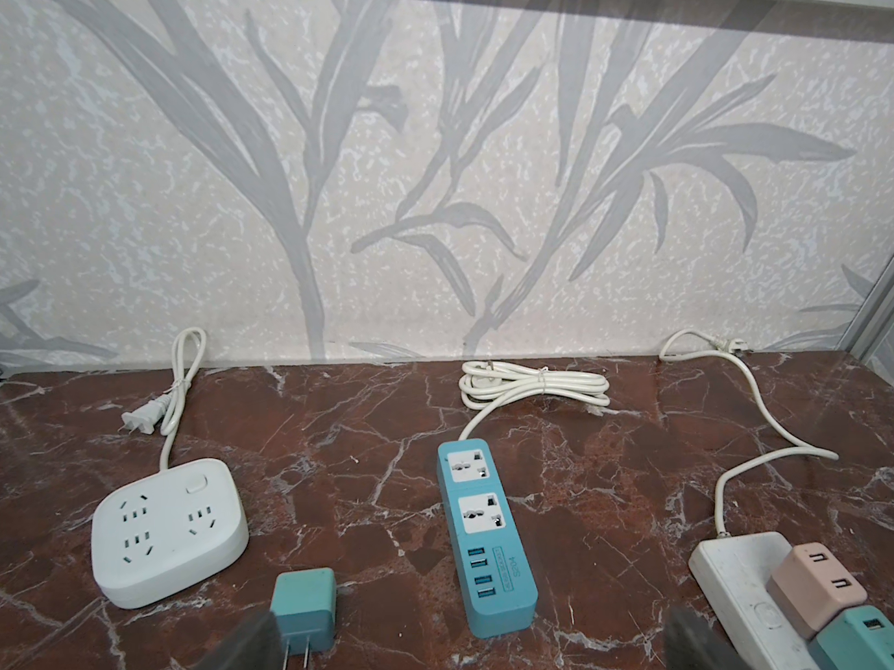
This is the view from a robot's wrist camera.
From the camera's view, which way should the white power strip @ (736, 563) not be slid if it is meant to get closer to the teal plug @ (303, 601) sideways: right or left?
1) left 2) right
2
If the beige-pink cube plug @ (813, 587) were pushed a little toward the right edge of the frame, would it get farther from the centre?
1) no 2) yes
2
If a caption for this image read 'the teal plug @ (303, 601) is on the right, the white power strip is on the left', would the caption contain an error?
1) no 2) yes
2
